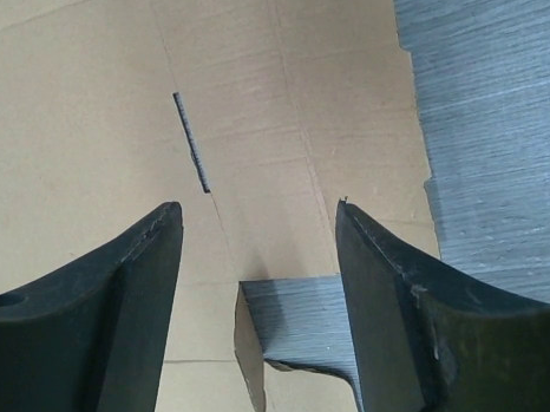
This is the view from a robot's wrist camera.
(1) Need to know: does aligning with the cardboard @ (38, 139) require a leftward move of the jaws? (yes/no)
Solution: yes
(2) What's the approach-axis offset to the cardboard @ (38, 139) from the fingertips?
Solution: 4.4 inches
